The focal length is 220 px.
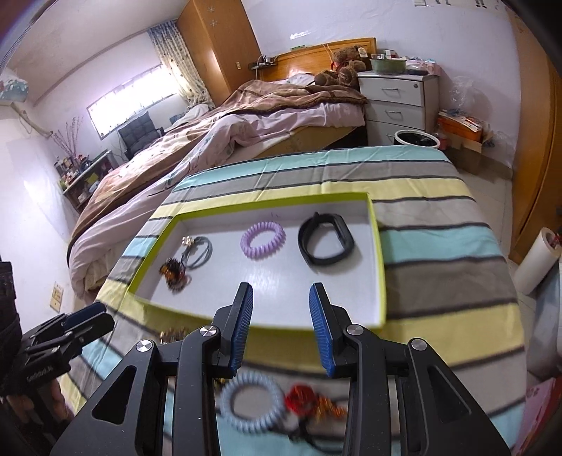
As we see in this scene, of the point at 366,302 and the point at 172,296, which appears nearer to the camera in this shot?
the point at 366,302

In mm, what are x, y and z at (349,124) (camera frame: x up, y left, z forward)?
(620, -391, 1049)

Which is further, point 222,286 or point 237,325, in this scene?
point 222,286

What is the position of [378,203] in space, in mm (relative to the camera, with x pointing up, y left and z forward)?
(41, -127, 253)

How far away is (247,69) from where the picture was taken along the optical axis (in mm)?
1895

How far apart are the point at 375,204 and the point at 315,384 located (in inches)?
8.46

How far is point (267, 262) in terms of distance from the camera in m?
0.234

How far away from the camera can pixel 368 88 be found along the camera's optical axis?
93.6 centimetres

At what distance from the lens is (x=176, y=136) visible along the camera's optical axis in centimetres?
146.9

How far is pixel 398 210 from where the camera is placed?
233 mm

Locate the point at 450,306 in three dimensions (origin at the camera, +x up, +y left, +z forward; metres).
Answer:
(-0.062, -0.149, 0.137)

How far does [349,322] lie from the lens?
8.2 centimetres

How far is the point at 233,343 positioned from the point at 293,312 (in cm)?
12.1

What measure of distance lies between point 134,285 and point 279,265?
190mm

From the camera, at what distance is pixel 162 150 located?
1.233 metres

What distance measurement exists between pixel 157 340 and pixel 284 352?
0.491 ft

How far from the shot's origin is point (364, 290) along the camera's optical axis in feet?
0.587

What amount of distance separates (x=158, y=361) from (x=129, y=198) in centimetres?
88.6

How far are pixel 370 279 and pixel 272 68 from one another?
2.438m

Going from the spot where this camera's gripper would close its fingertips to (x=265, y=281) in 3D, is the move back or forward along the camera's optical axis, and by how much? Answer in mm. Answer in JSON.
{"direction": "forward", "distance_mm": 88}

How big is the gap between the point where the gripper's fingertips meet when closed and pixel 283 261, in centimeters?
10.1

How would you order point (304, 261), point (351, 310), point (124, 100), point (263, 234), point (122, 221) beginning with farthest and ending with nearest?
1. point (124, 100)
2. point (122, 221)
3. point (263, 234)
4. point (304, 261)
5. point (351, 310)

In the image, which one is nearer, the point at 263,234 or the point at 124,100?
the point at 263,234

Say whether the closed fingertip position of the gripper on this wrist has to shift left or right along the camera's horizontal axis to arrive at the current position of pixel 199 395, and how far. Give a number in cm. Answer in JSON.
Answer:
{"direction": "left", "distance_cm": 2.3}

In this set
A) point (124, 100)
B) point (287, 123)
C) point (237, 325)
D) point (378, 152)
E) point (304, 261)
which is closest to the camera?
point (237, 325)

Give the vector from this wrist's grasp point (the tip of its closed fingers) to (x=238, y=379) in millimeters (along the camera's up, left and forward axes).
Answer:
(-82, 35, 19)

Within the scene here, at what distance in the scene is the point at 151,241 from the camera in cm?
33.9
